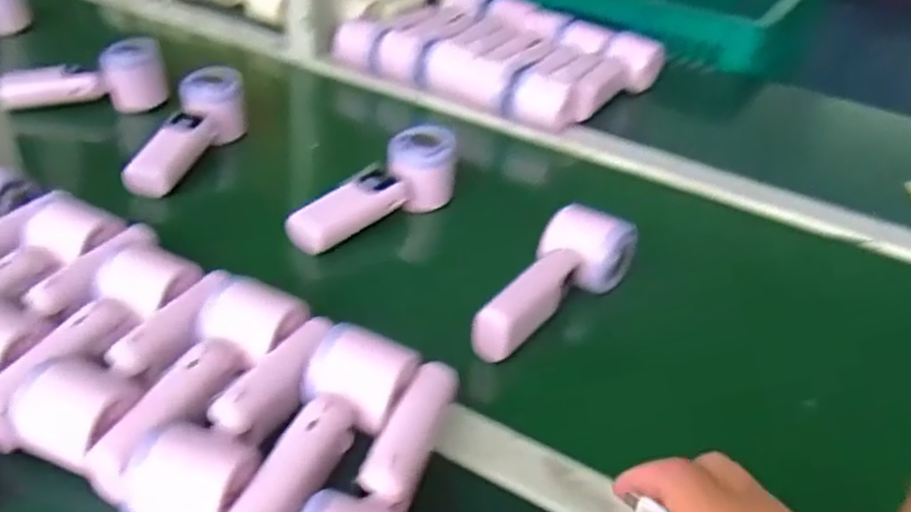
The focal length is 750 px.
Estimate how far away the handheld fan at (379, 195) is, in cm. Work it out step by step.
Edges: (285, 221), (457, 156)
Physical size: about 15.9 cm
Apparent size = sqrt((457 - 285)^2 + (221 - 156)^2) = 184 px
Distance = focal length * physical size / apparent size = 750 * 15.9 / 184 = 64.8 cm
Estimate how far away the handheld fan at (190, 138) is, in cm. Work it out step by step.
Edges: (122, 178), (243, 84)
Physical size: about 14.5 cm
Apparent size = sqrt((243 - 122)^2 + (178 - 84)^2) = 153 px
Distance = focal length * physical size / apparent size = 750 * 14.5 / 153 = 71.1 cm
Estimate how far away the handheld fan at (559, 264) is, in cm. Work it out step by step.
Edges: (612, 215), (497, 362)
Physical size: about 13.8 cm
Apparent size = sqrt((612 - 497)^2 + (362 - 215)^2) = 187 px
Distance = focal length * physical size / apparent size = 750 * 13.8 / 187 = 55.3 cm
